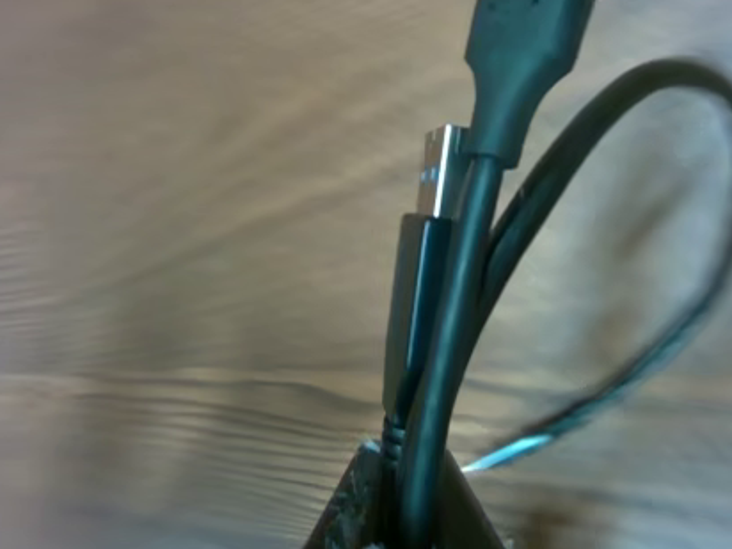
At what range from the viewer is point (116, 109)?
319 millimetres

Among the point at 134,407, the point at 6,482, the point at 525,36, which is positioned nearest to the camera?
the point at 525,36

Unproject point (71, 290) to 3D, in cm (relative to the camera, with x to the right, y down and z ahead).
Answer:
(-16.4, 0.9, 34.0)

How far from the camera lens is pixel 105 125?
324 mm

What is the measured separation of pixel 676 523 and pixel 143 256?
262 mm

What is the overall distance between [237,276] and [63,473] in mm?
177

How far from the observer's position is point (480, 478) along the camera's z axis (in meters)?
0.199

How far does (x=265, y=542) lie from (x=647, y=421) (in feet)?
0.562

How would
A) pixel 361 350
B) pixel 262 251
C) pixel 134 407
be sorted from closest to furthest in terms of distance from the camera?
pixel 361 350, pixel 262 251, pixel 134 407

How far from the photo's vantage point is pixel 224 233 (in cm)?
27.1

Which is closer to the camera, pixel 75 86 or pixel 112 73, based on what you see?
pixel 112 73

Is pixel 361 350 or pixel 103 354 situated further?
pixel 103 354

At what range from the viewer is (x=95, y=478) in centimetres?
32.6

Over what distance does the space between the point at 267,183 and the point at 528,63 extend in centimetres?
19.6

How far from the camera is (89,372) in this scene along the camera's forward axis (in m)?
0.330

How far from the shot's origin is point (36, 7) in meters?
0.366

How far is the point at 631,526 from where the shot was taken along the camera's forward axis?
171 mm

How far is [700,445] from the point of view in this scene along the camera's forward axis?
160mm

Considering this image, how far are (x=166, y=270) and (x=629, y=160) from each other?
22.1 cm

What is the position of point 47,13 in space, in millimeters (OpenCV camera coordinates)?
(-190, -157, 359)

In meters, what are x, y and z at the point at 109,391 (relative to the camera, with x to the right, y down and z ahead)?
(-0.135, 0.062, 0.320)

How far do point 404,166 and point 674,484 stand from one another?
5.49 inches

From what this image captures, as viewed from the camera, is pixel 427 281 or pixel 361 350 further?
pixel 361 350
